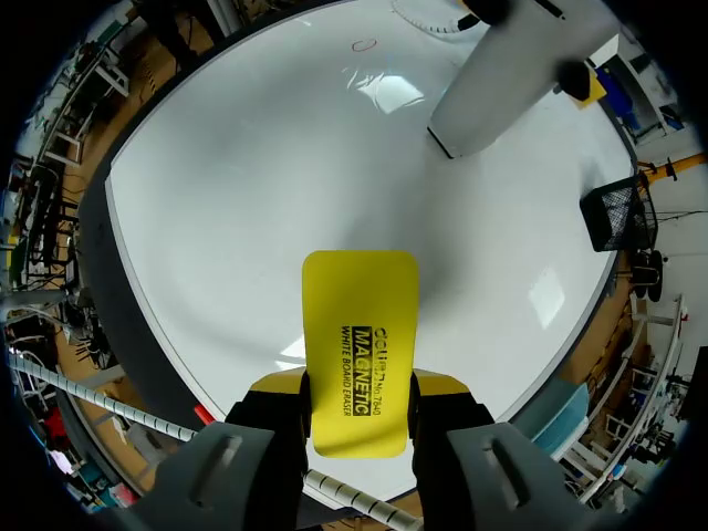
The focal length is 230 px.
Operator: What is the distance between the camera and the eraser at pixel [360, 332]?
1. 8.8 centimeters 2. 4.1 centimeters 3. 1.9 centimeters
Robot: 1. 8.8 centimeters
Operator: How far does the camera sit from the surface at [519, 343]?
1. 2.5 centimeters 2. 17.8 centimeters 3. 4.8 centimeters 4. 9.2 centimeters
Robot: 2. 17.8 centimeters
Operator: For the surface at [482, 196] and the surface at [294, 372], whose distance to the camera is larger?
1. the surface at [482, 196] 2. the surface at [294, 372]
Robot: 1. the surface at [482, 196]
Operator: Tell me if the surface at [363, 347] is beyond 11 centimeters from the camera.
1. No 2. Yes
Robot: 1. No
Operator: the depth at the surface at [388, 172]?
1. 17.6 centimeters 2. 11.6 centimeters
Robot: 1. 17.6 centimeters
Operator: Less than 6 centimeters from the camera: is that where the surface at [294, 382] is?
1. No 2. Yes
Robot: 1. No
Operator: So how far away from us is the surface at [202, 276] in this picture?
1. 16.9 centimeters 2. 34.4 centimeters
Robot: 1. 16.9 centimeters
